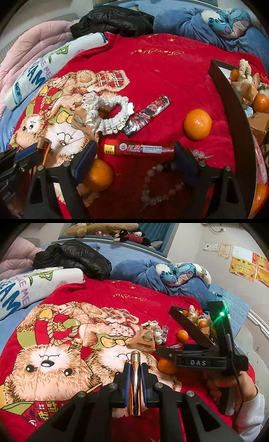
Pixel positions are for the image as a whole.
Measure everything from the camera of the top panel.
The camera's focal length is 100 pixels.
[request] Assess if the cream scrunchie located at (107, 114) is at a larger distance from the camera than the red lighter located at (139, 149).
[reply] Yes.
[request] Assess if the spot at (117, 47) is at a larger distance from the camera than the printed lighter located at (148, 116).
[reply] Yes.
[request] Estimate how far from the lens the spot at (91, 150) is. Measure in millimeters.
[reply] ~88 millimeters.
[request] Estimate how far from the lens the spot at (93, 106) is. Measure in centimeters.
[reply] ~10.2 centimeters.
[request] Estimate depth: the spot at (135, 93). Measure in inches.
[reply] ~6.6 inches.
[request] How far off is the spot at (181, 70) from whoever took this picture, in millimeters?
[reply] ~206 millimeters.
